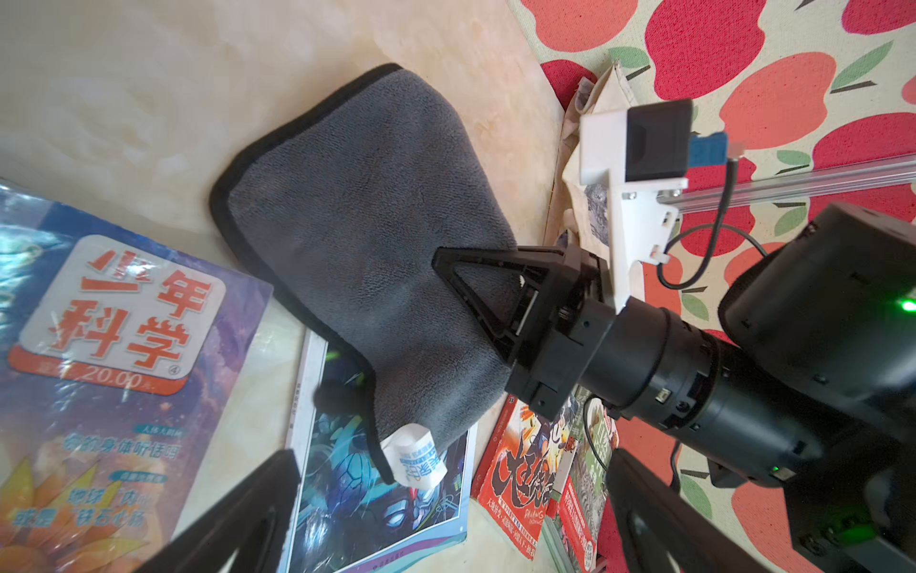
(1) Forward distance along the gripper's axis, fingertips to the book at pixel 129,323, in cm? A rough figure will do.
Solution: Approx. 5 centimeters
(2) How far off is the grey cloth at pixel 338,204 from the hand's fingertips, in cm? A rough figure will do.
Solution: Approx. 15 centimeters
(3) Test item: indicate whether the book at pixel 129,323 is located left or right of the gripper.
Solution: Left
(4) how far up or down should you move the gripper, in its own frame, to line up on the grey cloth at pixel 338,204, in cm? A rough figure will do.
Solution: Up by 4 centimeters
